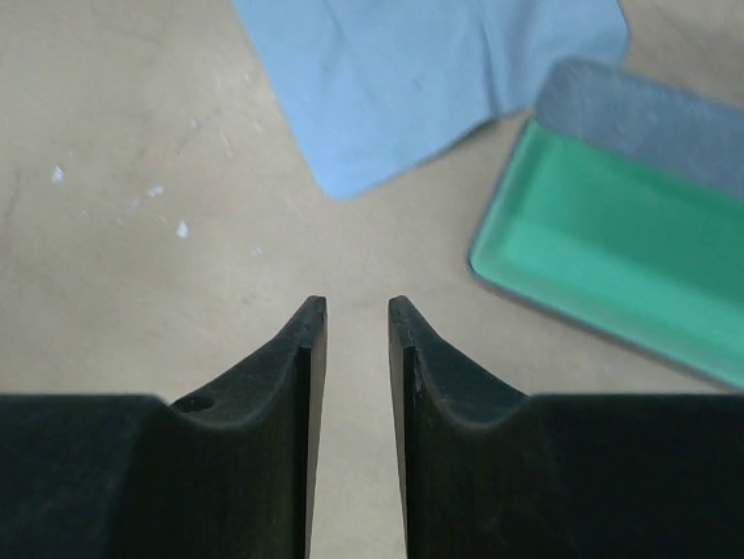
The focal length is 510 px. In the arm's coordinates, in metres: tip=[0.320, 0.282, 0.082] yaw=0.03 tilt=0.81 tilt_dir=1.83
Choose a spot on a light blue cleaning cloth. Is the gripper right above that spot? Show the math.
Light blue cleaning cloth: pixel (400, 39)
Where the gripper would land: (396, 272)
Gap right in the image ~ 0.002 m
Gap up in the image ~ 0.093 m
Image right, in the arm's axes = (cos(yaw), sin(yaw)) = (cos(0.03), sin(0.03)) = (1.000, 0.030)
Image up, in the arm's axes = (-sin(yaw), cos(yaw)) = (-0.030, 1.000)
Move = gap right * image right + gap up * image up = 0.002 * (1.000, 0.030) + 0.093 * (-0.030, 1.000) = (-0.001, 0.093) m
New position = tip + move = (0.320, 0.282) + (-0.001, 0.093) = (0.319, 0.375) m
Length of the move = sqrt((-0.001)**2 + 0.093**2) = 0.093 m
Lined up (within 0.02 m)? 0.093 >= 0.02, so no
